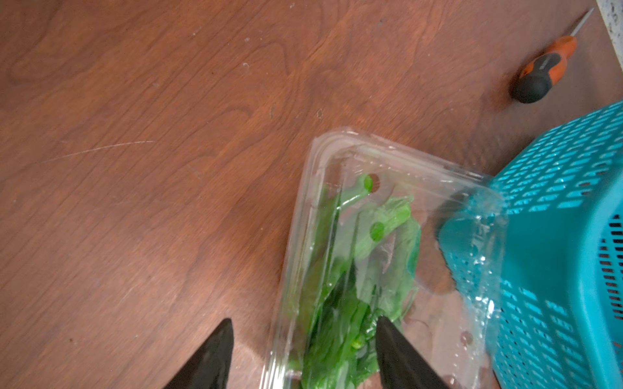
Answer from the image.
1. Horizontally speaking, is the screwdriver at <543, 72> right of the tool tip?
yes
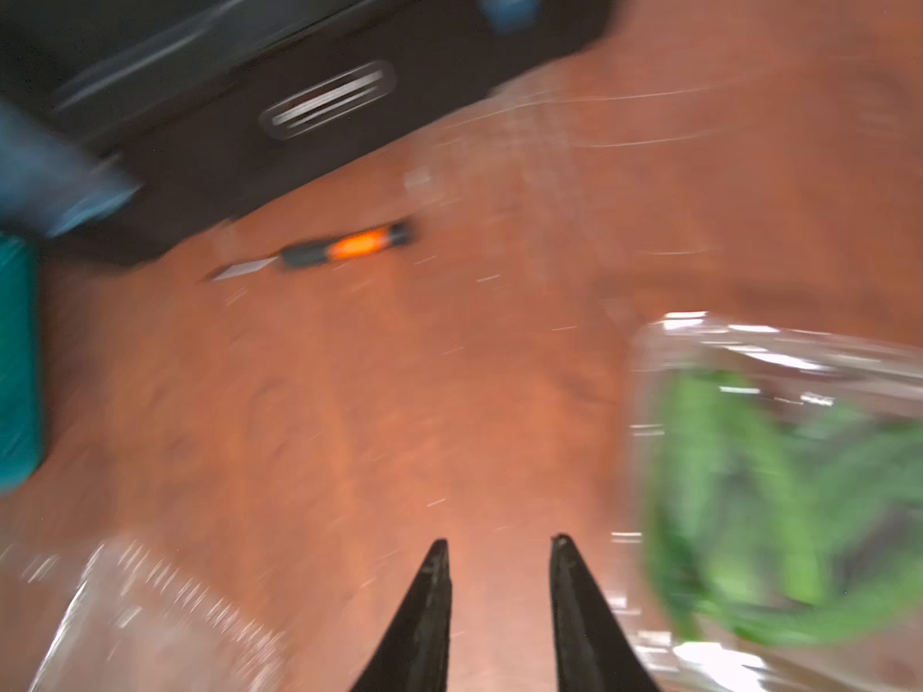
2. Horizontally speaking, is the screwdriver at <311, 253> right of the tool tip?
no
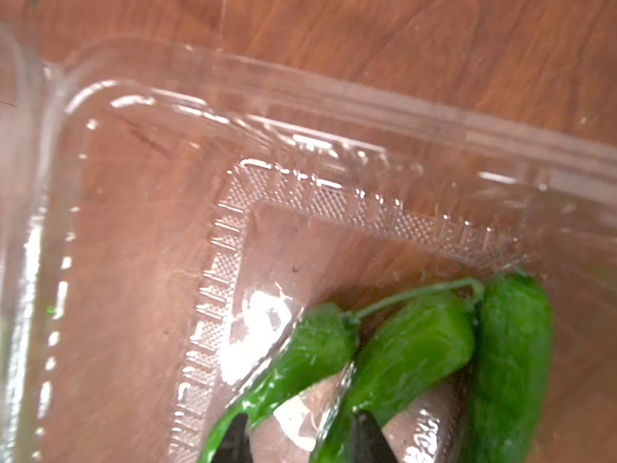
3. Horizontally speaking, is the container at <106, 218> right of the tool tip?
no
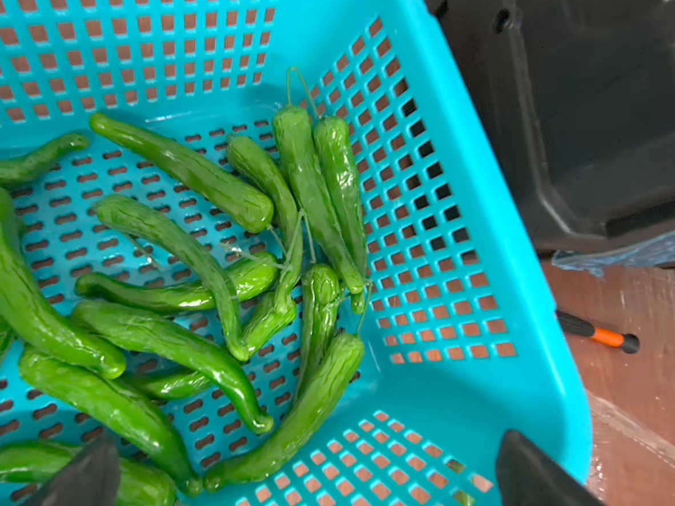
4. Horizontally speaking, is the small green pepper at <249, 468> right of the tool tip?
no
